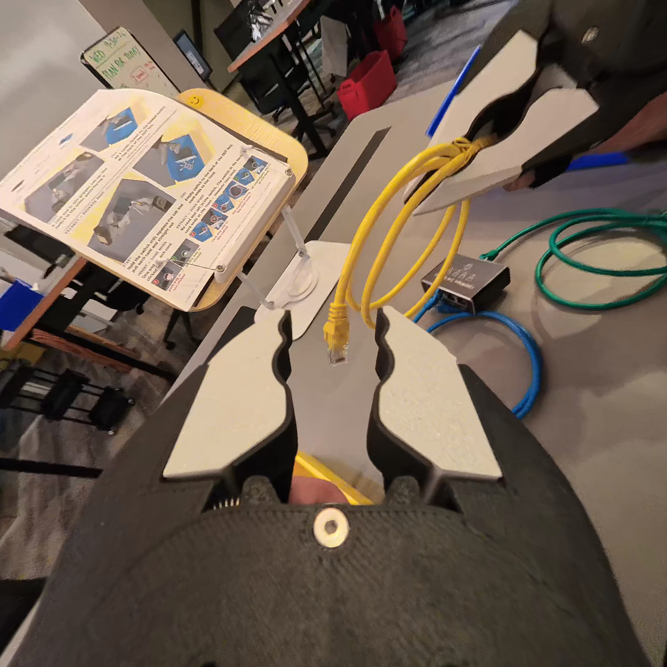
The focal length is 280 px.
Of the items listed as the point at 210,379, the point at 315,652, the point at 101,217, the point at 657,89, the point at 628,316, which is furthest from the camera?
the point at 101,217

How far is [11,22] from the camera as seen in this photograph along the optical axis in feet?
9.075

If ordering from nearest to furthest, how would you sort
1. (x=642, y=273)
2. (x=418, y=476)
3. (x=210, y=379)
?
(x=418, y=476) → (x=210, y=379) → (x=642, y=273)

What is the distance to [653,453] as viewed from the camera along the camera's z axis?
0.729 ft

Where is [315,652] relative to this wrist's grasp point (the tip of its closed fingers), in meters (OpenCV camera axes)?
(-0.003, 0.053, -0.106)

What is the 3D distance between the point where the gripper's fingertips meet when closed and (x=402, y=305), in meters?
0.300

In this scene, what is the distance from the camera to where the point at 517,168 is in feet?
0.535

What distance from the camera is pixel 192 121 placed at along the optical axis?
445 millimetres

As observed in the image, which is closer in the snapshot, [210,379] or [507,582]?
[507,582]

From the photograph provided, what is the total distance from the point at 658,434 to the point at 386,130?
0.783m

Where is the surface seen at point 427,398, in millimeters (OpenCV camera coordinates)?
(27, 18, 79)

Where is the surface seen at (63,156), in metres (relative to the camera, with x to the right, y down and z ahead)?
(-0.422, -0.278, 0.438)

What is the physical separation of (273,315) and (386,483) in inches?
10.66

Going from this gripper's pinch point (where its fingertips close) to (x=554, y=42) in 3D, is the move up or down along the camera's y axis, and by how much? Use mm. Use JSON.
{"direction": "up", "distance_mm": 148}

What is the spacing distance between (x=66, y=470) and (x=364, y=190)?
1.896 metres

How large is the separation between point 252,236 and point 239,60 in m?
2.497

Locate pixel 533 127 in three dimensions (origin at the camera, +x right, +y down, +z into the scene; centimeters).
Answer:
(11.3, -11.6, 15.8)

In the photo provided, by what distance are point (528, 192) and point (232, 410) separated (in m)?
0.499

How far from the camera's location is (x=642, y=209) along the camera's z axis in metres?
0.312

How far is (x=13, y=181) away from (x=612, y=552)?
860 millimetres

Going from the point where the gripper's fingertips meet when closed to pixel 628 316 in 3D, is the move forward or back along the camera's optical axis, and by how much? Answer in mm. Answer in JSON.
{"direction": "forward", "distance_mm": 130}

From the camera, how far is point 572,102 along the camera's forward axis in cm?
15.1

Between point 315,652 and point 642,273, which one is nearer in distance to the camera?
point 315,652

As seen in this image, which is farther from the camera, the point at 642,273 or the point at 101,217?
the point at 101,217

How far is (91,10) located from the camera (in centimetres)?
453.9

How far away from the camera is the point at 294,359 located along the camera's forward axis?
0.486 metres

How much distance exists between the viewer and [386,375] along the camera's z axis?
94 mm
